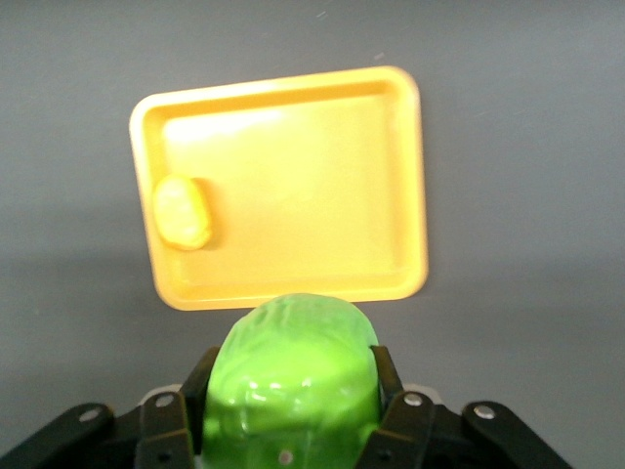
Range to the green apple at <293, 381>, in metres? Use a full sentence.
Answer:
The camera sees the green apple at <293, 381> at a depth of 0.114 m.
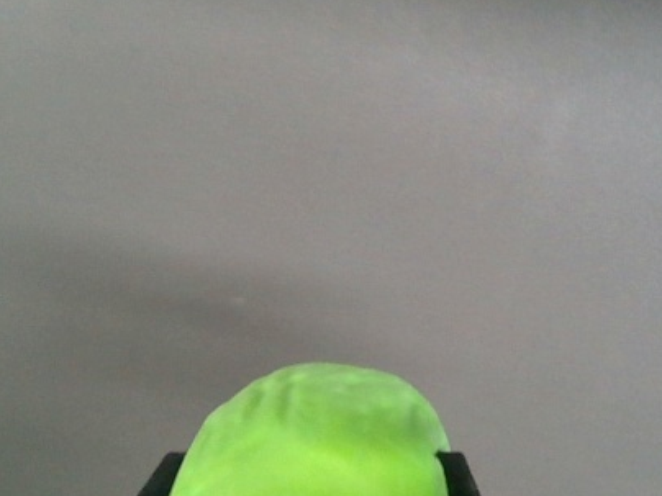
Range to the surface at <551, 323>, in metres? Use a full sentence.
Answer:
The camera sees the surface at <551, 323> at a depth of 0.537 m.
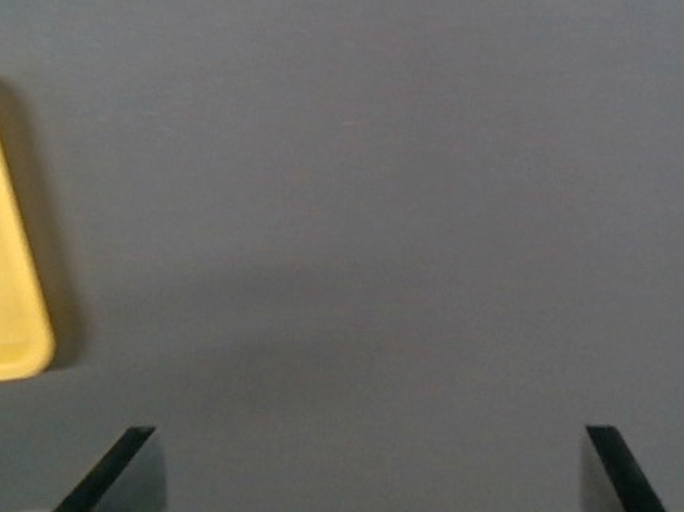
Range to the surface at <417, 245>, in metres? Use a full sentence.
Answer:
The camera sees the surface at <417, 245> at a depth of 0.596 m.
